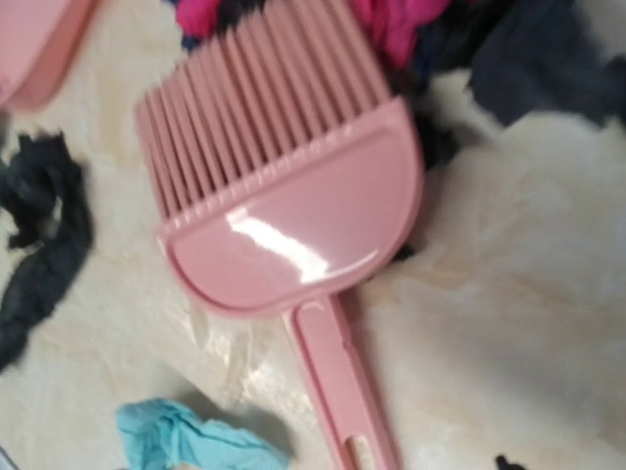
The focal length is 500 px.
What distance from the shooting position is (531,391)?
0.514 feet

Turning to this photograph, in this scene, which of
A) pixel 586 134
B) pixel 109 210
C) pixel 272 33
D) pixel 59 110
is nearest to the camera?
pixel 586 134

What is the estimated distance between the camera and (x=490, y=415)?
0.529 ft

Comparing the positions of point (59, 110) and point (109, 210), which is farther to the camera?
point (59, 110)

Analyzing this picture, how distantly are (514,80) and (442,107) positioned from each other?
0.207ft

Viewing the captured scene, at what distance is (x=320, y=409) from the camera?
0.603 feet

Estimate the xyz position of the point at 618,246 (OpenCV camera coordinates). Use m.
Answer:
(0.103, 0.004, 0.150)

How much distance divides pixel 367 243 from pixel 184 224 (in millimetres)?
79

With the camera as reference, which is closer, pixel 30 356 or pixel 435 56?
pixel 435 56

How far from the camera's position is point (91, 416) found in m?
0.233

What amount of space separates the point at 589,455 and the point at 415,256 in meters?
0.092

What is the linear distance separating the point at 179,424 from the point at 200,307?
5.0cm

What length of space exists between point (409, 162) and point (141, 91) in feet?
0.490

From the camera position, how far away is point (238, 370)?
201 millimetres

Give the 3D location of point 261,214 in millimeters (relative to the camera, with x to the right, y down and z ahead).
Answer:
(-18, -8, 187)

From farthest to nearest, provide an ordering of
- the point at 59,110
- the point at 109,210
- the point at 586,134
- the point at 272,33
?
the point at 59,110 > the point at 109,210 > the point at 272,33 > the point at 586,134

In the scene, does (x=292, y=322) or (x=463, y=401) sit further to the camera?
(x=292, y=322)

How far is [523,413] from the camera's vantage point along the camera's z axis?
0.515ft

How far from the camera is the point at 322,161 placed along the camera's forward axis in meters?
0.174

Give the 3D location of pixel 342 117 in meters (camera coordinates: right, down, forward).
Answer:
(0.012, -0.042, 0.172)

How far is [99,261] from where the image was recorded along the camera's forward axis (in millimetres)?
238

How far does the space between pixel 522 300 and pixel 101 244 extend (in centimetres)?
19.4

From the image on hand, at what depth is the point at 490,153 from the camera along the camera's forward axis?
17.0 cm
